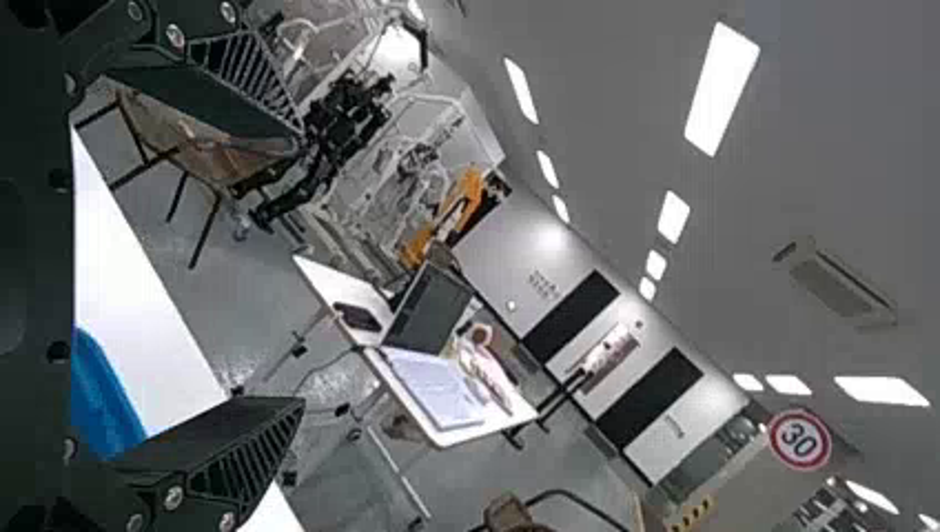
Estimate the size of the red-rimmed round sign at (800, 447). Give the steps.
True size: about 46.0 cm
Edge pixels: (800, 411), (800, 468)
Size in the image = 468 - 411 = 57 px
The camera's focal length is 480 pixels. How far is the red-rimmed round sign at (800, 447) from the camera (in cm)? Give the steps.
Depth = focal length * true size / size in the image = 480 * 46.0 / 57 = 387.4 cm
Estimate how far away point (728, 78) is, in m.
2.663
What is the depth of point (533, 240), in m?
8.672
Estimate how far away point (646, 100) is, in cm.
380.4
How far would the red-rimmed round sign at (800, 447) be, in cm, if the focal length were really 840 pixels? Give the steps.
Depth = focal length * true size / size in the image = 840 * 46.0 / 57 = 677.9 cm
